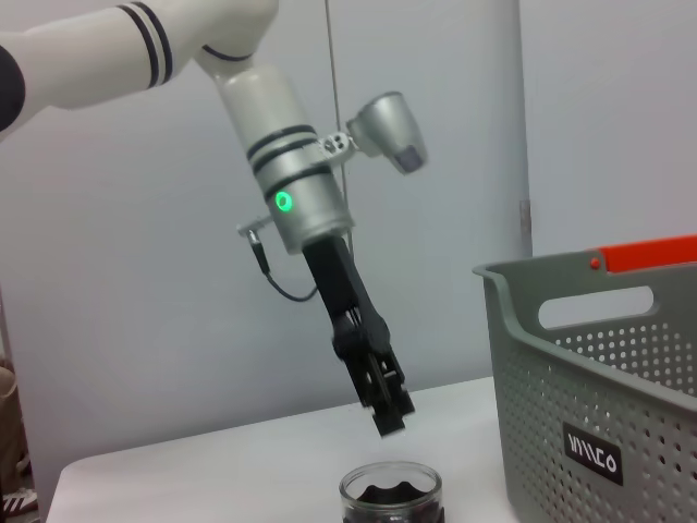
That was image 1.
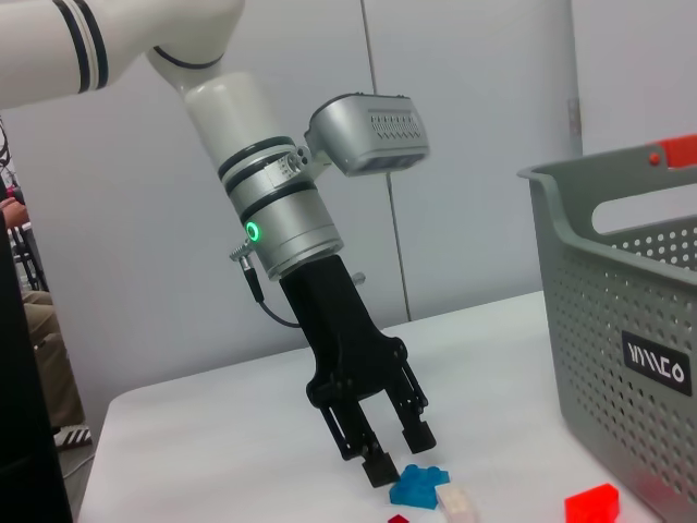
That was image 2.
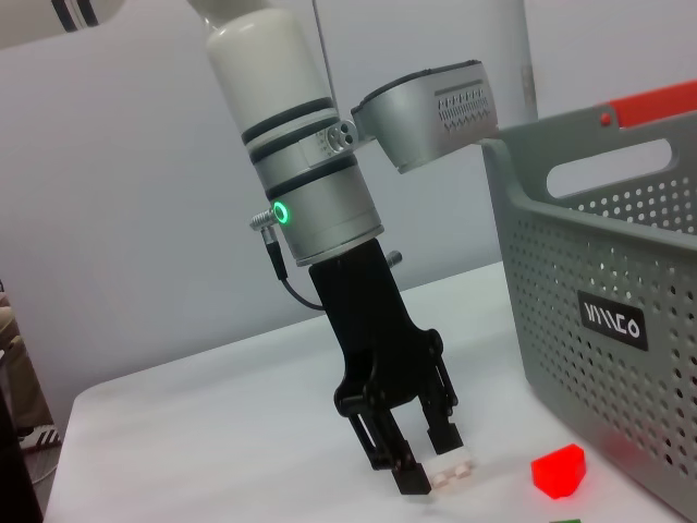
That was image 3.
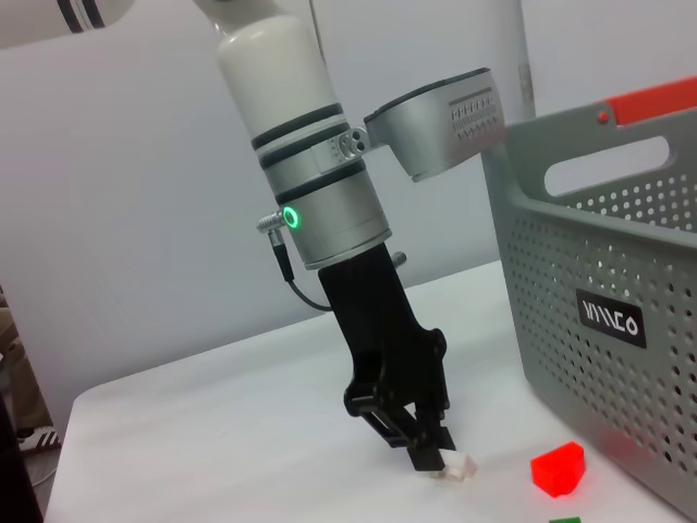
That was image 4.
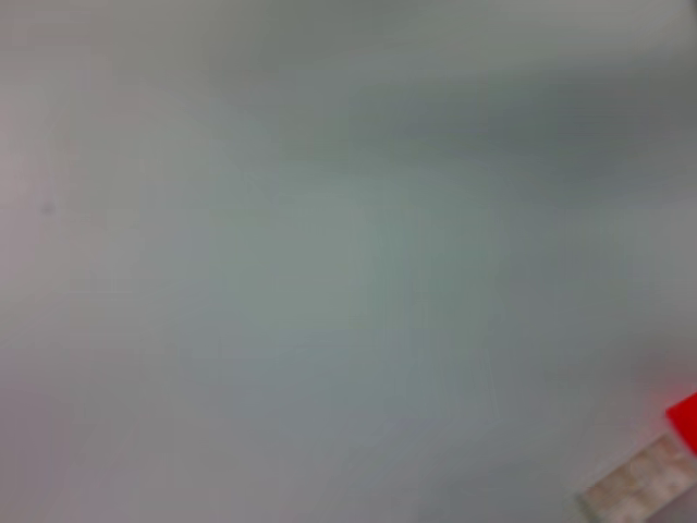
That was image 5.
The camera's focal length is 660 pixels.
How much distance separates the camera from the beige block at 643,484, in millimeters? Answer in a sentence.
The scene depth at the beige block at 643,484 is 200 millimetres.
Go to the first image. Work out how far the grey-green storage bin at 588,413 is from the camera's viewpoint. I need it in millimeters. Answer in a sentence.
The grey-green storage bin at 588,413 has a depth from the camera of 377 millimetres.
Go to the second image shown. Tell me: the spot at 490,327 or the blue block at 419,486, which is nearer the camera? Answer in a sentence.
Looking at the spot at 490,327 and the blue block at 419,486, the camera sits closer to the blue block at 419,486.
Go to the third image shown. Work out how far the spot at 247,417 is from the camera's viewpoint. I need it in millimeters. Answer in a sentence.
The spot at 247,417 appears at a camera distance of 568 millimetres.
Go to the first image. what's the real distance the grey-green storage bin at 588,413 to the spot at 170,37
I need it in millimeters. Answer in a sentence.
The distance of the grey-green storage bin at 588,413 from the spot at 170,37 is about 359 millimetres.
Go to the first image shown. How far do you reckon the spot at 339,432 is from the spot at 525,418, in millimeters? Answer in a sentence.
Measured in 3D, the distance from the spot at 339,432 to the spot at 525,418 is 309 millimetres.
